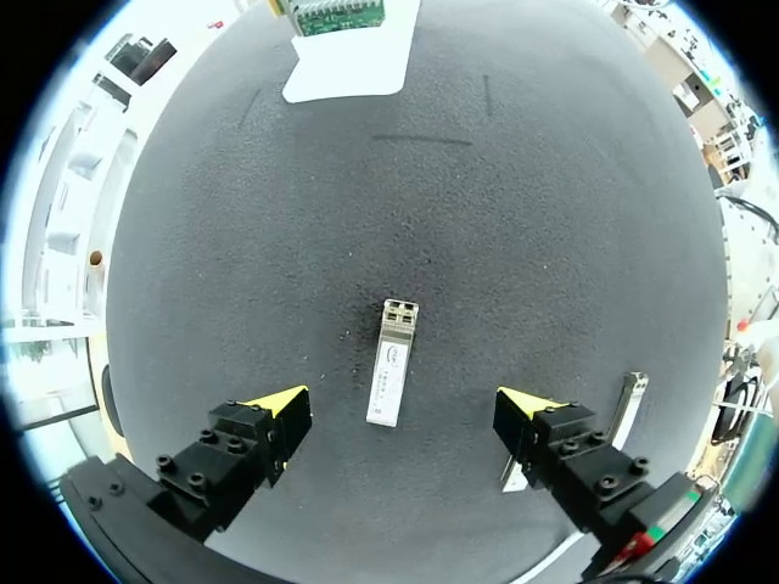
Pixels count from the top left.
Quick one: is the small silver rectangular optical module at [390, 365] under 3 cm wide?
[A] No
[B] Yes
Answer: [B] Yes
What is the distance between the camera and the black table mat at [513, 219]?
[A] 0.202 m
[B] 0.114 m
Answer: [B] 0.114 m
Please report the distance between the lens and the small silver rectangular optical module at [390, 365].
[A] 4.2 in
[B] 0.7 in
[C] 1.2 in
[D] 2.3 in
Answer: [A] 4.2 in
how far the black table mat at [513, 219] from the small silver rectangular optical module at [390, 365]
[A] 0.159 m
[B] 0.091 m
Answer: [B] 0.091 m
